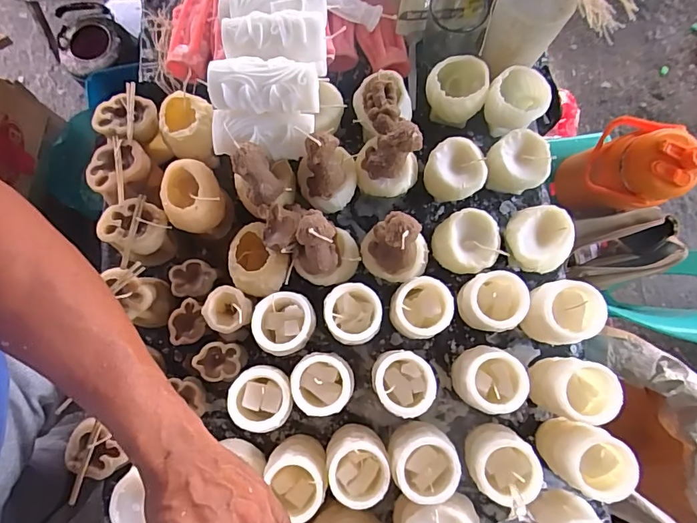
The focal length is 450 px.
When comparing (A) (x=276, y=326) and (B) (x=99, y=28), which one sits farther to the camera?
(B) (x=99, y=28)

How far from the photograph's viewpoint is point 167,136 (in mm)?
521

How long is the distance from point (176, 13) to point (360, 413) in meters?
0.580

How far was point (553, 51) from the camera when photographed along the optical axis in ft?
4.789

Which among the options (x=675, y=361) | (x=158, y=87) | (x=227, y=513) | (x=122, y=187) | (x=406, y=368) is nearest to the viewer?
(x=227, y=513)

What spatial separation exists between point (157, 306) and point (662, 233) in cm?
86.1

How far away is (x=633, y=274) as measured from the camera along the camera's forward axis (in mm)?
771

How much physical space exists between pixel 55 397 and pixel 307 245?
0.319 metres

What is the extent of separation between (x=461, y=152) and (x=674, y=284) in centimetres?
108.6

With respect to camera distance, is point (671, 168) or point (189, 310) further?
point (671, 168)

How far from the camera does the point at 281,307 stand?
1.613 ft

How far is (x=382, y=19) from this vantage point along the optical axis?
585 millimetres

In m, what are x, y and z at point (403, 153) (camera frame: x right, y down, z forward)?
(0.060, -0.117, 0.485)

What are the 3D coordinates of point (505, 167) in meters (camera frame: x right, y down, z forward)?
(0.187, -0.112, 0.535)

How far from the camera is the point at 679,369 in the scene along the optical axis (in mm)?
731

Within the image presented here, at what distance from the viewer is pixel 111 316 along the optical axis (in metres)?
0.344

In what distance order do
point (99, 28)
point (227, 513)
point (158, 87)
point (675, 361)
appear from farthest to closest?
point (99, 28) > point (675, 361) > point (158, 87) > point (227, 513)

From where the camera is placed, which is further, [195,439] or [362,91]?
[362,91]

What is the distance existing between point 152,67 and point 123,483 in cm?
52.2

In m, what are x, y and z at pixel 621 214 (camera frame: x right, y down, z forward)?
(0.477, -0.082, 0.785)

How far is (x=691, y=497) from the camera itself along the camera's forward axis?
68.9 cm

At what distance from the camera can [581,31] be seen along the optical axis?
1448mm

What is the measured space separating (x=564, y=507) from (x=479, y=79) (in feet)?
1.601
